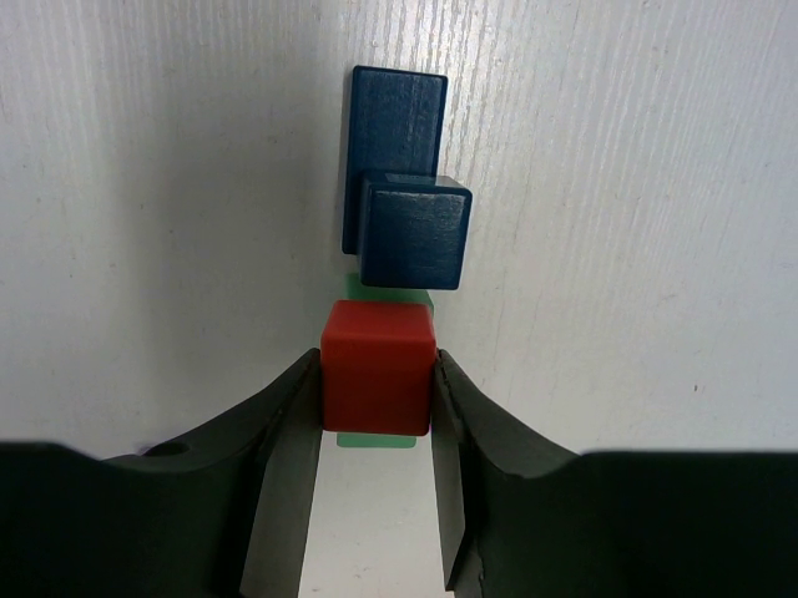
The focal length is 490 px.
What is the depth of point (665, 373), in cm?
21.9
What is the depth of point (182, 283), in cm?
18.0
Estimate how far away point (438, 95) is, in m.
0.15
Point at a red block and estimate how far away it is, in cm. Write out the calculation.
Location: (378, 345)
Opposite edges: (373, 433), (381, 303)
Apparent span = sqrt((381 - 373)^2 + (433 - 303)^2) = 130 px
Physical span ≈ 3.8 cm
Depth = focal length * physical span / apparent span = 490 * 3.8 / 130 = 14.3 cm
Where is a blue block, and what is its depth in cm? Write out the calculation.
Location: (414, 217)
Opposite edges: (361, 227), (465, 236)
Apparent span = sqrt((465 - 361)^2 + (236 - 227)^2) = 104 px
Physical span ≈ 3.0 cm
Depth = focal length * physical span / apparent span = 490 * 3.0 / 104 = 14.1 cm
